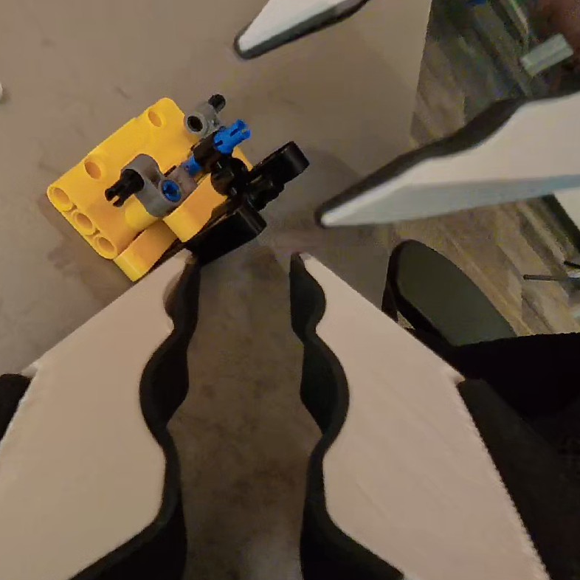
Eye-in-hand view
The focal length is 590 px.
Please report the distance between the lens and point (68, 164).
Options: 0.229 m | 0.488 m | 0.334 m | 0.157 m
0.157 m

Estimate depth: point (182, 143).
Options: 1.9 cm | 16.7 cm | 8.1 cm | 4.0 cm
16.7 cm

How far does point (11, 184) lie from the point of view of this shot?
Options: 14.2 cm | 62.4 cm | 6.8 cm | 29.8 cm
14.2 cm

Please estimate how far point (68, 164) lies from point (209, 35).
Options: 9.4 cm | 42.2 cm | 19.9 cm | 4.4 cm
9.4 cm

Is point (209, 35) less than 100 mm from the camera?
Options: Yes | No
No

